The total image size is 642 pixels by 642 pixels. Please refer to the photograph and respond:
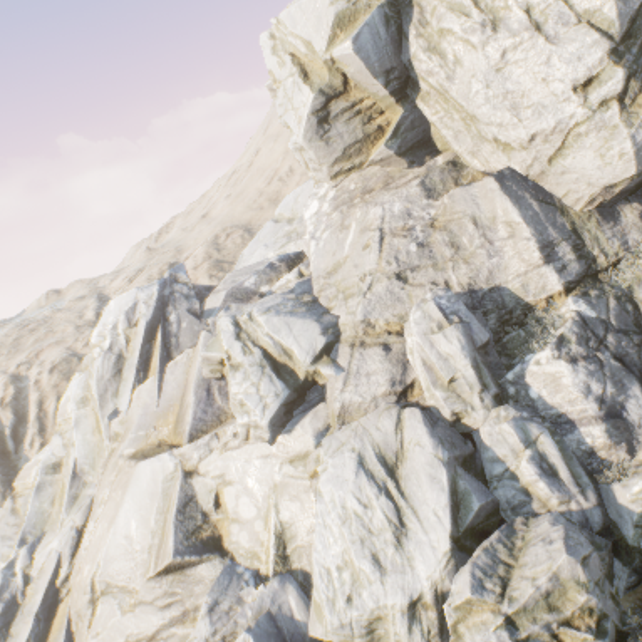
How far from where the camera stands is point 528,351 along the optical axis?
1554cm

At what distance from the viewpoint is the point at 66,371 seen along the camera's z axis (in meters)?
35.3

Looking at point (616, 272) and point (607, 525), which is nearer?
point (607, 525)

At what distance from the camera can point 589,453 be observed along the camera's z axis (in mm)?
14174

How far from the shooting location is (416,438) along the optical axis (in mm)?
15903

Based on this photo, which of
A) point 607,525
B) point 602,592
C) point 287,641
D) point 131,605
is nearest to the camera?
point 602,592

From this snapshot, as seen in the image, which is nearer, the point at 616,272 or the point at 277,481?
the point at 616,272

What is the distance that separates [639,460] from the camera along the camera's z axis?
13.4m

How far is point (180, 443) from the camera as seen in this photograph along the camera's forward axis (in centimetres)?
2159

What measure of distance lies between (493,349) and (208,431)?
11043 mm

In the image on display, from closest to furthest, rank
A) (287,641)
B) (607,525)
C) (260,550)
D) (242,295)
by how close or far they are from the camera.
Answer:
(607,525) → (287,641) → (260,550) → (242,295)

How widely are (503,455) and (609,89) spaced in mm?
11516

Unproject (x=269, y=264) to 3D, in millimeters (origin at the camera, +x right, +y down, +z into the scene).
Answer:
(-2236, -2747, 24951)

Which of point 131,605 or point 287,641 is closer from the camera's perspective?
point 287,641

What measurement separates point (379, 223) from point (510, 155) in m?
5.61

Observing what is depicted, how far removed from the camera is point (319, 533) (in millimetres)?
15948

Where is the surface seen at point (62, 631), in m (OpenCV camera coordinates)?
(-8.36, 10.12, 20.46)

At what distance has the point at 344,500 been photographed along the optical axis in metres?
15.9

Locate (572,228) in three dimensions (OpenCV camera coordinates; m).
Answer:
(8.65, -3.18, 17.19)

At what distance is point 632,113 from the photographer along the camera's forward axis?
50.0ft

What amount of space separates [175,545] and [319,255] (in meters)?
11.7

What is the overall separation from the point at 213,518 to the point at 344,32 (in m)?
19.0

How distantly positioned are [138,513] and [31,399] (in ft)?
56.5
